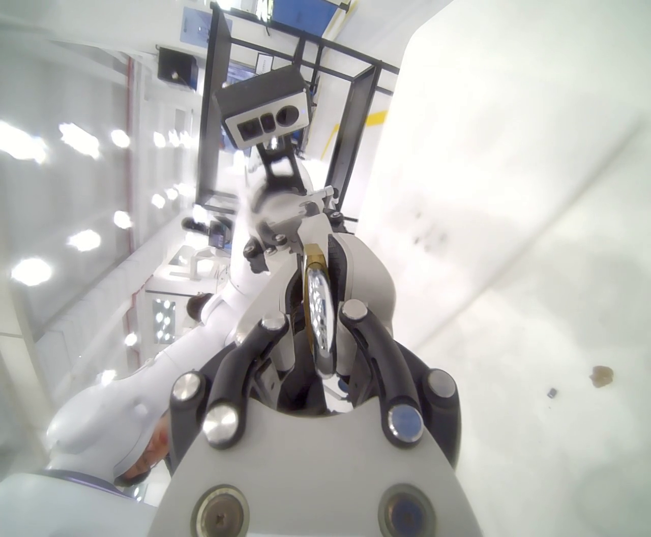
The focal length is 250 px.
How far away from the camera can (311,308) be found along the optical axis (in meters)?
0.10

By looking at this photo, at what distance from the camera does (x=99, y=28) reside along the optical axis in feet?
7.99

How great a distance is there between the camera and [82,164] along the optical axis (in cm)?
311.4

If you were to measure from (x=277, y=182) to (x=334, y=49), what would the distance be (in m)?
1.20

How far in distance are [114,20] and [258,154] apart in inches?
157.99

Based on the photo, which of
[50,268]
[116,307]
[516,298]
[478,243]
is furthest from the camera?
[116,307]

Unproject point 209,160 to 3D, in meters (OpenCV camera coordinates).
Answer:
(-0.458, -0.412, 1.026)

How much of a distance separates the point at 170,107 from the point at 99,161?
1467 millimetres

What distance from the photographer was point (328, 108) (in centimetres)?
316.0

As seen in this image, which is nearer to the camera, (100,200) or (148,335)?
(100,200)

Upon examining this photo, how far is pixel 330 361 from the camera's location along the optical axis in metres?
0.10

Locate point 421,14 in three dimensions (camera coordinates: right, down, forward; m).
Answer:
(0.695, -1.631, 1.513)

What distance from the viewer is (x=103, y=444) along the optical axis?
1.078 feet

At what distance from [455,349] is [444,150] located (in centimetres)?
23.2

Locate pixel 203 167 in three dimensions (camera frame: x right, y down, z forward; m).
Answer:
(-0.466, -0.370, 0.988)

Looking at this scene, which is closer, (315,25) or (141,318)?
(315,25)

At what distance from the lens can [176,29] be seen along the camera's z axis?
101.93 inches

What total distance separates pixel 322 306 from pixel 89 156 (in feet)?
15.19

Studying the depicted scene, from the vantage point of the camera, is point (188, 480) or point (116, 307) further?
point (116, 307)

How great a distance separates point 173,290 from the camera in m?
4.89

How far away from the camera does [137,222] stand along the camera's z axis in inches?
172.49

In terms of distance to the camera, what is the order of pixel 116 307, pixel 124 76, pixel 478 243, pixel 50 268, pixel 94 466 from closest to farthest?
pixel 478 243, pixel 94 466, pixel 50 268, pixel 124 76, pixel 116 307

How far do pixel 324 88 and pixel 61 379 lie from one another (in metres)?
5.34
